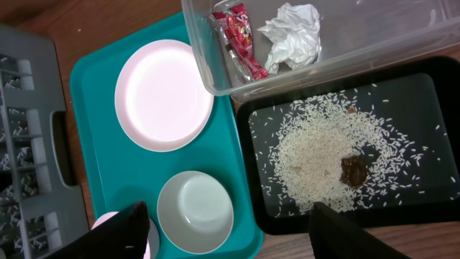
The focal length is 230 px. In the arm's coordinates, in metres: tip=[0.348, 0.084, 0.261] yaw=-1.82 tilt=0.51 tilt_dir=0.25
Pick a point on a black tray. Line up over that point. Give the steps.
Black tray: at (432, 72)
Where the gripper would land: (274, 154)
Error right in the picture ≈ 0.196 m
Error up in the picture ≈ 0.111 m
Picture right, in the arm's axes = (cos(yaw), sin(yaw)) = (cos(-1.82), sin(-1.82)) = (-0.247, -0.969)
Picture up, in the arm's axes = (-sin(yaw), cos(yaw)) = (0.969, -0.247)
Move = error right · picture right + error up · picture up = 0.196 · (-0.247, -0.969) + 0.111 · (0.969, -0.247) = (0.059, -0.217) m
Goal = tip + move = (0.348, 0.084) + (0.059, -0.217) = (0.407, -0.133) m
Length of the move = √(0.059² + (-0.217)²) = 0.225 m
Lined up to begin with (within 0.02 m)? 0.225 ≥ 0.02, so no
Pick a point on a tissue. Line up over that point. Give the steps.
Tissue: at (291, 31)
Where the gripper would land: (274, 154)
Error right in the picture ≈ 0.024 m
Error up in the picture ≈ 0.164 m
Picture right, in the arm's axes = (cos(yaw), sin(yaw)) = (cos(-1.82), sin(-1.82)) = (-0.247, -0.969)
Picture up, in the arm's axes = (-sin(yaw), cos(yaw)) = (0.969, -0.247)
Move = error right · picture right + error up · picture up = 0.024 · (-0.247, -0.969) + 0.164 · (0.969, -0.247) = (0.153, -0.064) m
Goal = tip + move = (0.348, 0.084) + (0.153, -0.064) = (0.501, 0.020) m
Length of the move = √(0.153² + (-0.064)²) = 0.166 m
Lined up to begin with (within 0.02 m)? 0.166 ≥ 0.02, so no
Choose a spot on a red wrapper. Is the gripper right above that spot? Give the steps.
Red wrapper: at (232, 18)
Where the gripper would land: (274, 154)
Error right in the picture ≈ -0.062 m
Error up in the picture ≈ 0.206 m
Picture right, in the arm's axes = (cos(yaw), sin(yaw)) = (cos(-1.82), sin(-1.82)) = (-0.247, -0.969)
Picture up, in the arm's axes = (-sin(yaw), cos(yaw)) = (0.969, -0.247)
Move = error right · picture right + error up · picture up = -0.062 · (-0.247, -0.969) + 0.206 · (0.969, -0.247) = (0.215, 0.009) m
Goal = tip + move = (0.348, 0.084) + (0.215, 0.009) = (0.563, 0.093) m
Length of the move = √(0.215² + 0.009²) = 0.215 m
Lined up (within 0.02 m)? 0.215 ≥ 0.02, so no
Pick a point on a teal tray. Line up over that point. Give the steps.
Teal tray: at (130, 171)
Where the gripper would land: (274, 154)
Error right in the picture ≈ -0.259 m
Error up in the picture ≈ -0.039 m
Picture right, in the arm's axes = (cos(yaw), sin(yaw)) = (cos(-1.82), sin(-1.82)) = (-0.247, -0.969)
Picture up, in the arm's axes = (-sin(yaw), cos(yaw)) = (0.969, -0.247)
Move = error right · picture right + error up · picture up = -0.259 · (-0.247, -0.969) + (-0.039) · (0.969, -0.247) = (0.026, 0.261) m
Goal = tip + move = (0.348, 0.084) + (0.026, 0.261) = (0.374, 0.345) m
Length of the move = √(0.026² + 0.261²) = 0.262 m
Lined up to begin with (within 0.02 m)? 0.262 ≥ 0.02, so no
